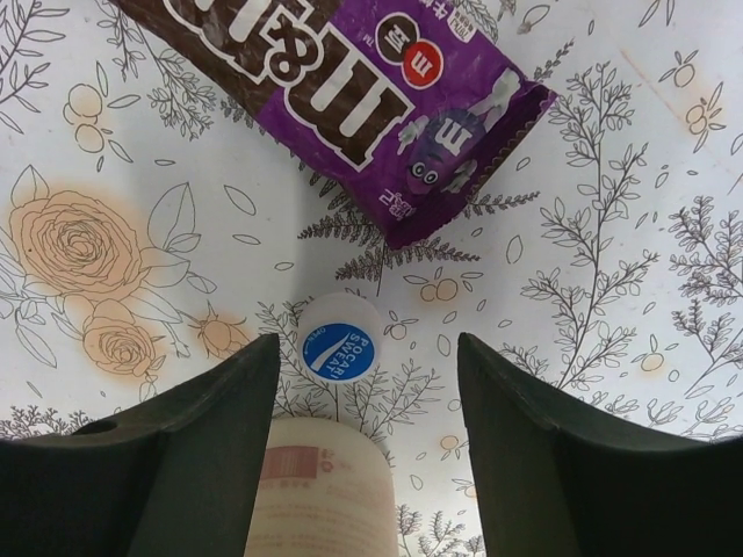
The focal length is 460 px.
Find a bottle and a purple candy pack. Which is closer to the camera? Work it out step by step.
Bottle: at (339, 335), depth ≈ 15.2 cm
Purple candy pack: at (388, 93), depth ≈ 11.5 cm
Compare the depths: 11.5 < 15.2
Closer to the camera: purple candy pack
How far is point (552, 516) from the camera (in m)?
0.07
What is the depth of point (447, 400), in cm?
18.9
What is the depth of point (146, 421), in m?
0.08
